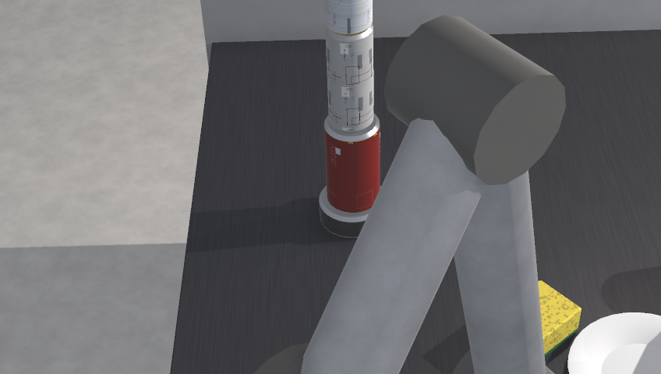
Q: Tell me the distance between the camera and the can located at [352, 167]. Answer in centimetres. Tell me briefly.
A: Maybe 132 cm.
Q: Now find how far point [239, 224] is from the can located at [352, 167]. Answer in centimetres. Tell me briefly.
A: Best guess: 19 cm.
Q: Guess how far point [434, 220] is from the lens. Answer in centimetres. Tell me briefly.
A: Maybe 74 cm.
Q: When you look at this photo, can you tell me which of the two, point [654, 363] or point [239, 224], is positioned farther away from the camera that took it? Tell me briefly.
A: Point [239, 224] lies farther out.
